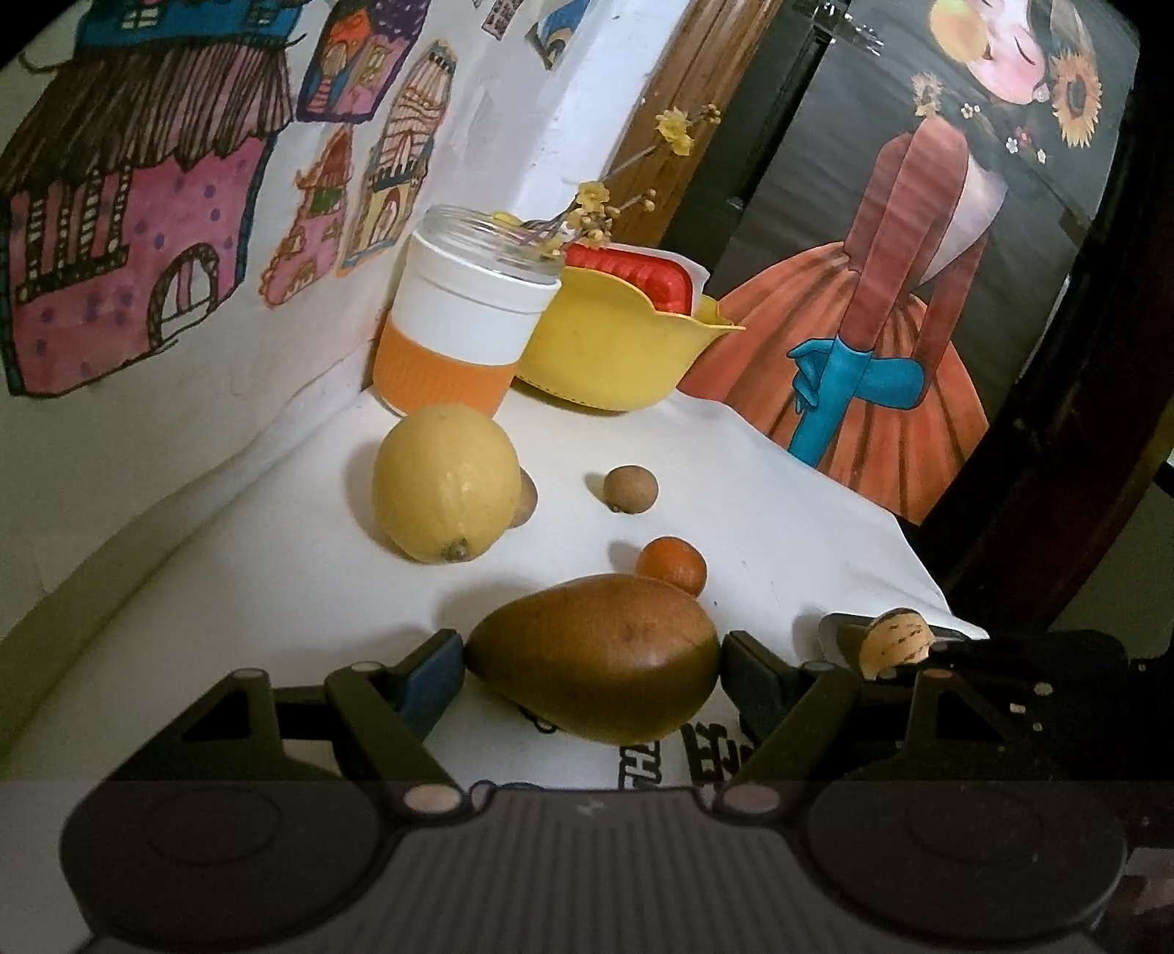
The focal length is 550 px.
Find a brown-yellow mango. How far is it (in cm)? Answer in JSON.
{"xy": [595, 661], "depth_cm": 13.4}
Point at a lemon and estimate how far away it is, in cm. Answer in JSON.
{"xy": [445, 481], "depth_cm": 17.5}
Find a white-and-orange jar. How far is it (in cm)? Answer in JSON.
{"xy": [463, 323], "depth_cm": 24.7}
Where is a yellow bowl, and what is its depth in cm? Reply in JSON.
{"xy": [610, 360], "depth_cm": 34.3}
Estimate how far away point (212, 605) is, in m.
0.136
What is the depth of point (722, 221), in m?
0.656
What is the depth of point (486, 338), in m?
0.256
